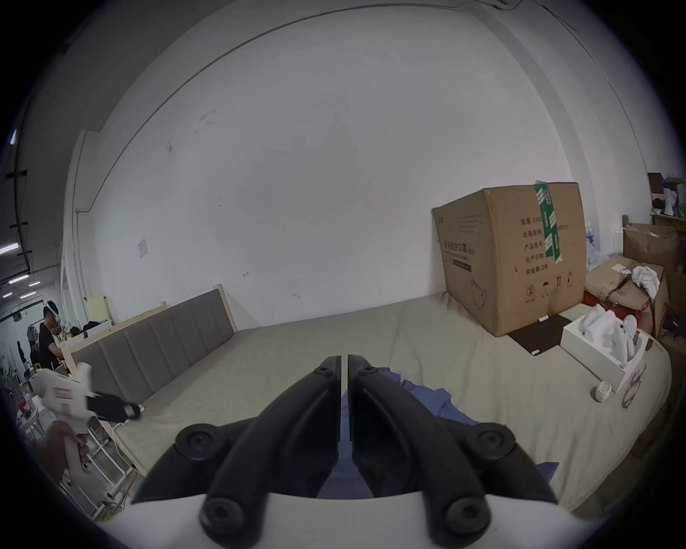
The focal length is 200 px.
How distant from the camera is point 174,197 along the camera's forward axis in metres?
1.300

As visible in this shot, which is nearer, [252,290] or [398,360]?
[398,360]

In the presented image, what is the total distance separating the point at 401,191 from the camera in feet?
3.520

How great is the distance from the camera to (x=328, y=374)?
0.287 feet

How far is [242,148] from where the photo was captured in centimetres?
114.7

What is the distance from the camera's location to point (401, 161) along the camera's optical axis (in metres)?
1.035

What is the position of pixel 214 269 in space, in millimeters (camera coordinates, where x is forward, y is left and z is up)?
(1350, 974, 41)

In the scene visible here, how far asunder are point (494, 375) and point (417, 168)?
108.8 cm

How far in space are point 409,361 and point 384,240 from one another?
72.6 cm

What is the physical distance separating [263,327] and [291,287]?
0.379m

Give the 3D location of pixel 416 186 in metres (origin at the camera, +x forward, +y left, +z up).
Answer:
(1.053, -0.425, 0.510)

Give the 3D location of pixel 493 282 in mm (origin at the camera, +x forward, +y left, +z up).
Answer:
(545, -492, -26)

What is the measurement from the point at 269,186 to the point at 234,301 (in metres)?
0.868

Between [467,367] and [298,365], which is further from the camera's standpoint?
[298,365]

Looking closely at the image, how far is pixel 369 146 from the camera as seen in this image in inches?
41.11

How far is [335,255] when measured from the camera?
1.203 meters

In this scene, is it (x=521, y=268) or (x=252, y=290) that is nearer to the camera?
(x=521, y=268)

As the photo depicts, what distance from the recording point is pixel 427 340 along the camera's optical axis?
0.687 metres

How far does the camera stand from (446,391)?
0.409 meters

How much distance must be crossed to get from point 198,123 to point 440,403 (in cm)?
234.1

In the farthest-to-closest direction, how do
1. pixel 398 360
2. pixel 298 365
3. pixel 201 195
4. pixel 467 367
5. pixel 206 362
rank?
1. pixel 201 195
2. pixel 206 362
3. pixel 298 365
4. pixel 398 360
5. pixel 467 367

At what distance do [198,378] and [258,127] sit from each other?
1584 millimetres

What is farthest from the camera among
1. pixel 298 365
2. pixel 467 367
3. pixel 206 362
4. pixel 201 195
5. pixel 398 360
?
pixel 201 195
